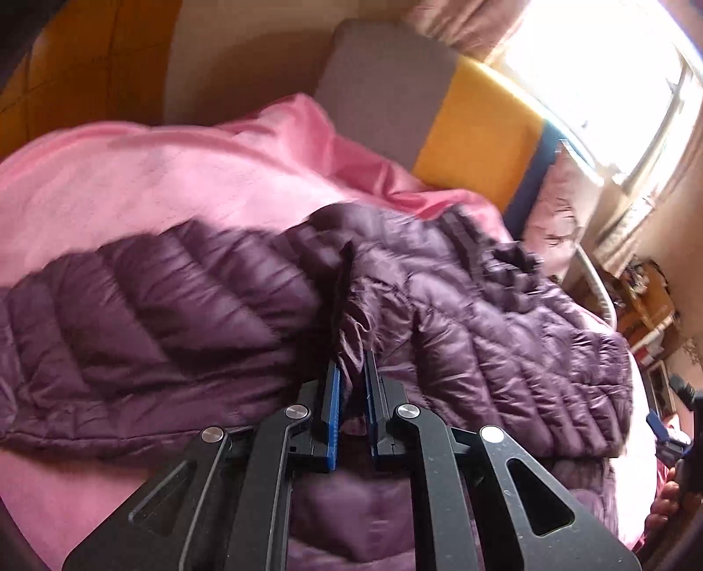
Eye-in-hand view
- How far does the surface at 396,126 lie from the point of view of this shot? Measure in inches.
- Approx. 28 in.
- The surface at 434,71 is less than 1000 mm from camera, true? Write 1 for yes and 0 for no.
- 1
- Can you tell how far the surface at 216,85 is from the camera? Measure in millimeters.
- Approx. 831 mm.
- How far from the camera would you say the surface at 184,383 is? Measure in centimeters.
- Approx. 12 cm.
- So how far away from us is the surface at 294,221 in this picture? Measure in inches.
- Approx. 10 in.
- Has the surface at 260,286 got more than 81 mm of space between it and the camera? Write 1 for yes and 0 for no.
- 1
